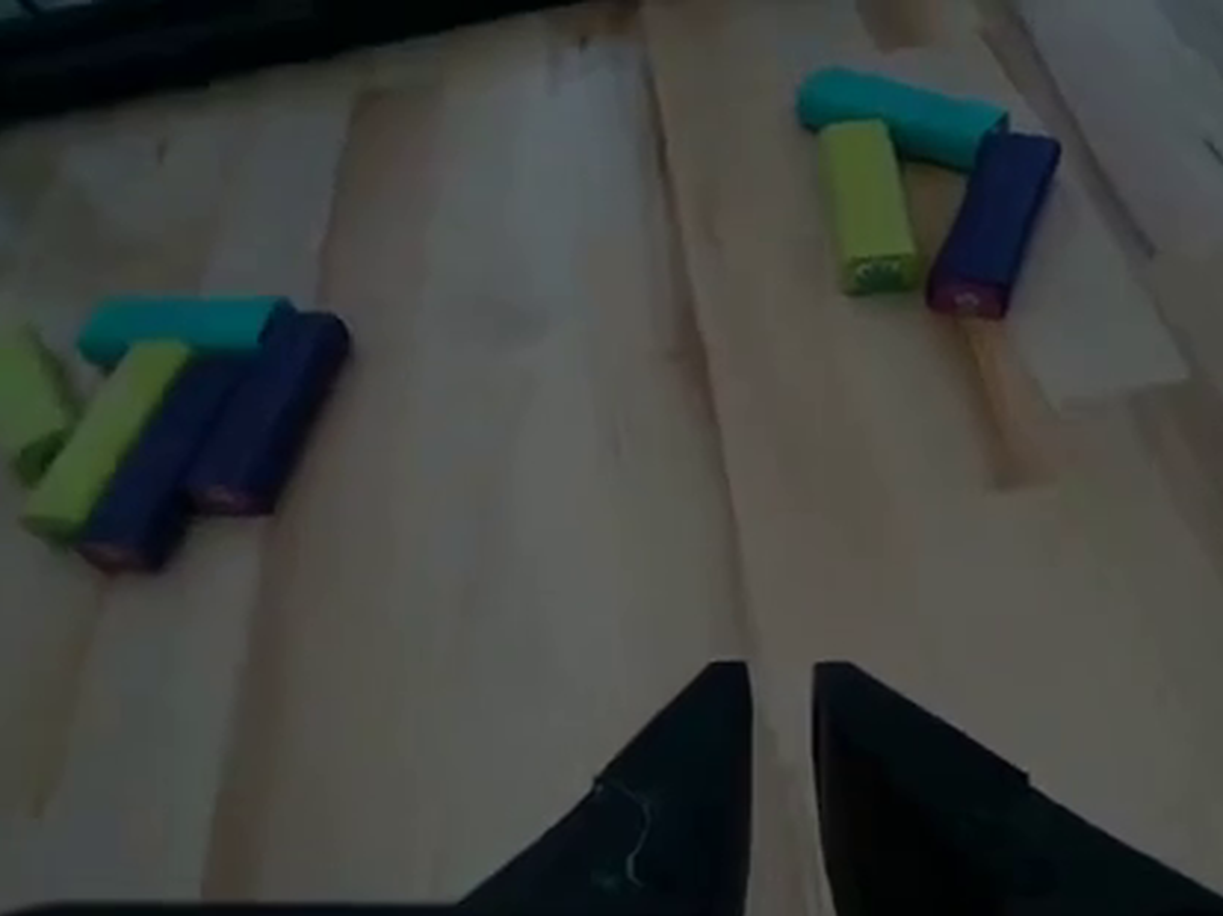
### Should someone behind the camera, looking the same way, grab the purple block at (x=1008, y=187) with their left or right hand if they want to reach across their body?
Left.

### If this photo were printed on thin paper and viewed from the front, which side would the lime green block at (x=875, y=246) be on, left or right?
Right.

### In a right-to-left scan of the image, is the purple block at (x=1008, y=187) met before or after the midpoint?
Before.

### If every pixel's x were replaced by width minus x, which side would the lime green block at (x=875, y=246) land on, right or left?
Left.

